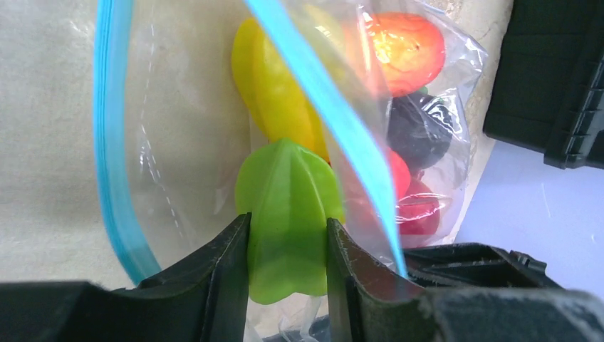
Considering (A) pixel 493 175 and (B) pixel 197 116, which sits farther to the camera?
(A) pixel 493 175

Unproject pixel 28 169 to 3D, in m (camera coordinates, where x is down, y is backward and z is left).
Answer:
(-0.001, -0.120, 0.110)

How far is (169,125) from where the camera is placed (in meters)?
0.15

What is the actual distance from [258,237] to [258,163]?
0.110 feet

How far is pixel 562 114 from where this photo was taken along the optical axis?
36.5 cm

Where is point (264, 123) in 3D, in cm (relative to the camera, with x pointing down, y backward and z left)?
(-2.5, -15.6, 2.1)

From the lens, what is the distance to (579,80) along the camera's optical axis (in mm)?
342

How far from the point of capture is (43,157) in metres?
0.12

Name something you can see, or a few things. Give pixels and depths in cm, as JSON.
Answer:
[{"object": "yellow fruit", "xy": [274, 92], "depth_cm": 14.5}, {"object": "green star-shaped fruit", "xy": [288, 214], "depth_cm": 13.1}]

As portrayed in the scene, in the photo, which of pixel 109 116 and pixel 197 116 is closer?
pixel 109 116

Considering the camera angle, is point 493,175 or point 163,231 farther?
point 493,175

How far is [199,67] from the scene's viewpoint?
15.2 cm

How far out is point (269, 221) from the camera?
0.422 feet

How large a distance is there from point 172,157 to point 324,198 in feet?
0.27

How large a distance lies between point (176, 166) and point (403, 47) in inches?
5.69

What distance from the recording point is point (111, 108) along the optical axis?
132 millimetres

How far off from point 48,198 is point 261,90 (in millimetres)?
102

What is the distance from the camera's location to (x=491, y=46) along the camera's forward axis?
38.0cm
